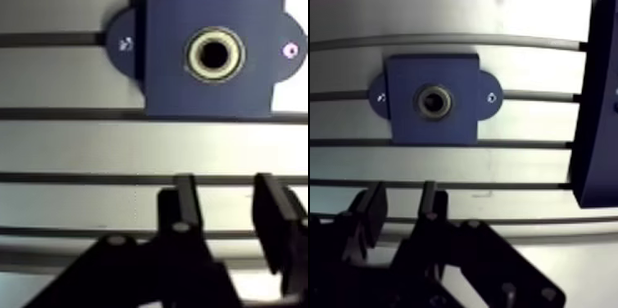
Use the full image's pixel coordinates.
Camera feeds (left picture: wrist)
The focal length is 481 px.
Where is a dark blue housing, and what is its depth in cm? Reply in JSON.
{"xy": [176, 81], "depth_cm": 26.3}
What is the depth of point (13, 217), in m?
0.345
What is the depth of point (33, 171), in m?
0.323
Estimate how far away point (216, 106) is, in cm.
27.0
